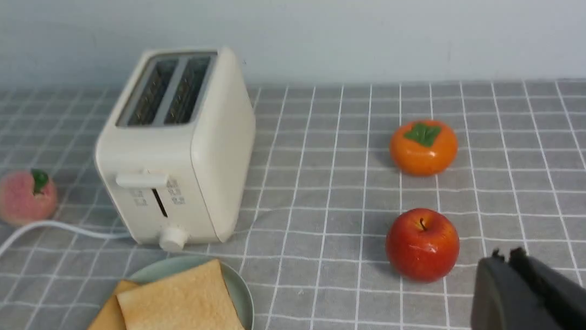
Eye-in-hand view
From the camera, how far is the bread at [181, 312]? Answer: 51.2 centimeters.
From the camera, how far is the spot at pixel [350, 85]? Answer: 84.0 centimeters.
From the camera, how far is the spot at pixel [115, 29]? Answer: 83.2 centimeters.
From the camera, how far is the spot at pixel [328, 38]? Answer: 78.3 centimeters.
